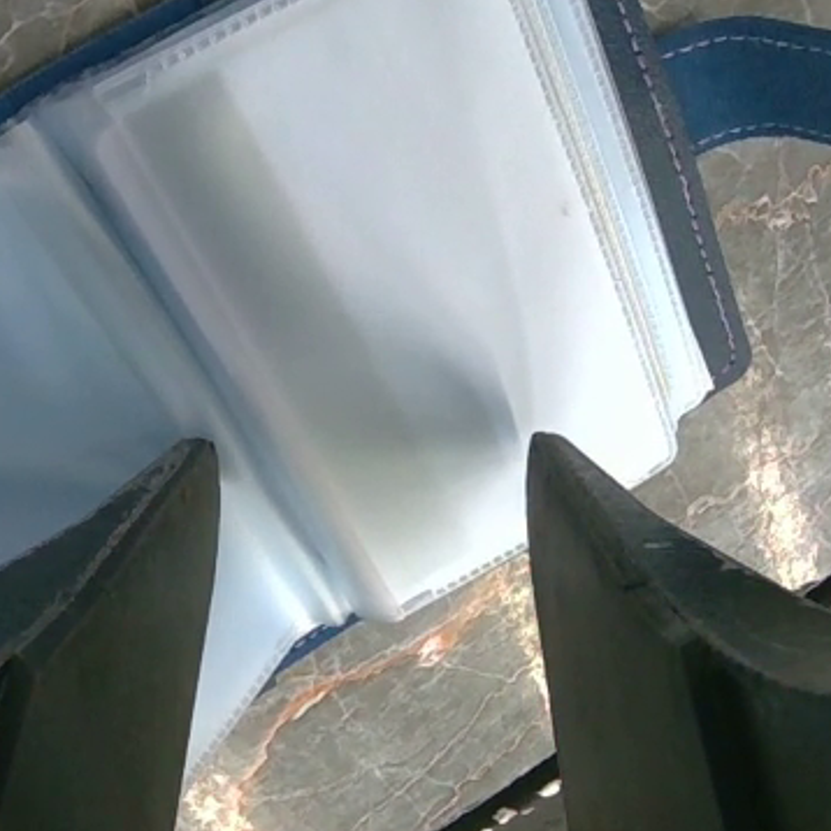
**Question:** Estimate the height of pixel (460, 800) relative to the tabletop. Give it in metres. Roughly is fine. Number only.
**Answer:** 0.00

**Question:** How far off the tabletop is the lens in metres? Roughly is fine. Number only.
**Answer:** 0.14

